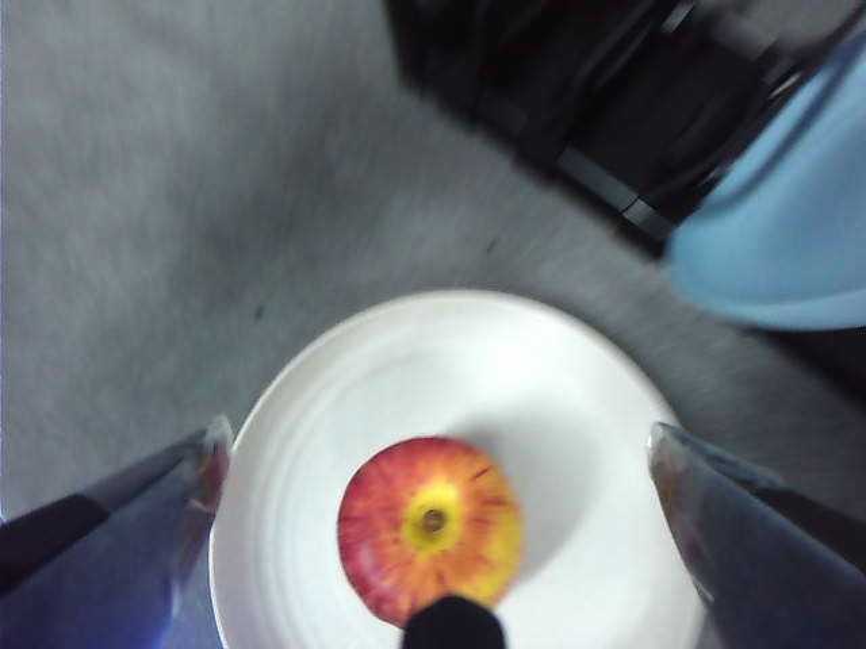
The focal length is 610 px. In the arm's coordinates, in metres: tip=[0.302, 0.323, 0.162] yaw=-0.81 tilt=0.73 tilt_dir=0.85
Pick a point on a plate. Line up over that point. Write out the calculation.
Plate: at (501, 372)
Going straight down, the gripper lands at: (458, 479)
Gap right in the picture ≈ 0.017 m
Gap up in the picture ≈ 0.053 m
Picture right, in the arm's axes = (cos(yaw), sin(yaw)) = (cos(-0.81), sin(-0.81)) = (0.689, -0.724)
Picture up, in the arm's axes = (-sin(yaw), cos(yaw)) = (0.724, 0.689)
Move = gap right * picture right + gap up * picture up = 0.017 * (0.689, -0.724) + 0.053 * (0.724, 0.689) = (0.050, 0.024) m
Goal = tip + move = (0.302, 0.323) + (0.050, 0.024) = (0.352, 0.347) m
Length of the move = sqrt(0.050^2 + 0.024^2) = 0.055 m
Lined up to begin with (within 0.02 m)? 0.055 >= 0.02, so no
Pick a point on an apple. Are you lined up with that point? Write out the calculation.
Apple: at (428, 523)
Going straight down, the gripper lands at: (458, 479)
Gap right in the picture ≈ -0.011 m
Gap up in the picture ≈ -0.014 m
Picture right, in the arm's axes = (cos(yaw), sin(yaw)) = (cos(-0.81), sin(-0.81)) = (0.689, -0.724)
Picture up, in the arm's axes = (-sin(yaw), cos(yaw)) = (0.724, 0.689)
Move = gap right * picture right + gap up * picture up = -0.011 * (0.689, -0.724) + (-0.014) * (0.724, 0.689) = (-0.018, -0.002) m
Goal = tip + move = (0.302, 0.323) + (-0.018, -0.002) = (0.284, 0.321) m
Length of the move = sqrt((-0.018)^2 + (-0.002)^2) = 0.018 m
Lined up (within 0.02 m)? 0.018 < 0.02, so yes
